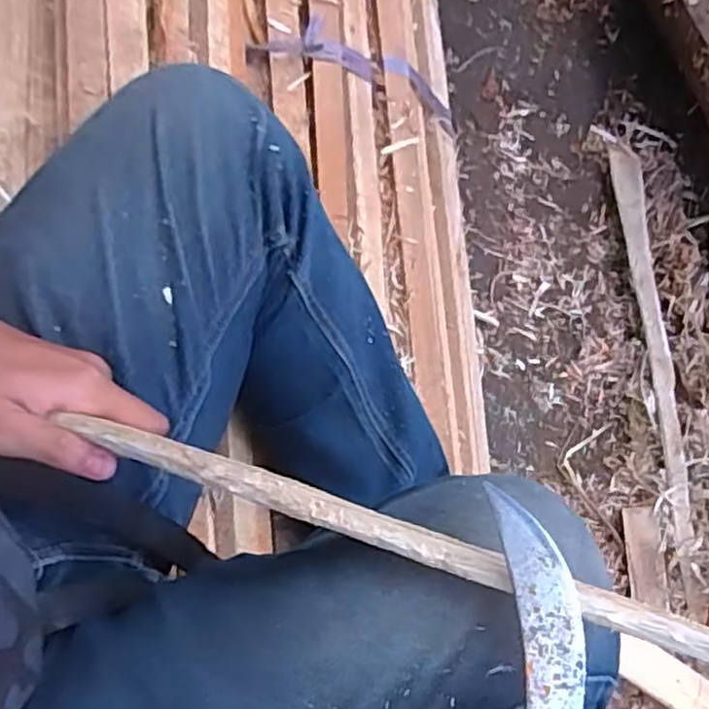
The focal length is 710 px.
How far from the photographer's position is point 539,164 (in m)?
1.15

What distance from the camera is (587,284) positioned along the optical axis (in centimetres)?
109.3

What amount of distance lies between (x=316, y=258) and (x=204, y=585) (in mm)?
266

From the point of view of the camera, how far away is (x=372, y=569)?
31.5 centimetres

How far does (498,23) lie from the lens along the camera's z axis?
1.22 meters

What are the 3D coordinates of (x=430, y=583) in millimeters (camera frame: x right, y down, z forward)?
(34, 100, 298)

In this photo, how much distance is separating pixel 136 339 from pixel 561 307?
2.407 ft

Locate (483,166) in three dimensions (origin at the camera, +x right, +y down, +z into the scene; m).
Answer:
(0.212, -0.276, 1.133)

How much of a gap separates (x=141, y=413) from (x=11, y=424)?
5.8 centimetres

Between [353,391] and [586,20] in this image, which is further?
[586,20]

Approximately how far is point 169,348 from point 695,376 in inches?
30.96

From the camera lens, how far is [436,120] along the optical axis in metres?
0.99

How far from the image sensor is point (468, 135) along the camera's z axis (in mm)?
1148

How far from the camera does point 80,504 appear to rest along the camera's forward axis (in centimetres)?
45.0

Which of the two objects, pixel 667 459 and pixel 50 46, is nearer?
pixel 50 46

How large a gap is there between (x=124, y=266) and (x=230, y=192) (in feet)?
0.27

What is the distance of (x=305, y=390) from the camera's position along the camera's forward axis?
1.886 feet

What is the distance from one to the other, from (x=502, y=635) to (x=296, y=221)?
1.123 feet

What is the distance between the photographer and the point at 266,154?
1.729 feet

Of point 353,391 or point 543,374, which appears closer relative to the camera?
point 353,391

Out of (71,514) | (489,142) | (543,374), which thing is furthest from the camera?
(489,142)

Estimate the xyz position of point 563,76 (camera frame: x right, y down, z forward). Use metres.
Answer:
(0.353, -0.440, 1.199)

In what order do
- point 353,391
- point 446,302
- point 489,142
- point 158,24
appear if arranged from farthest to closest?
point 489,142
point 446,302
point 158,24
point 353,391
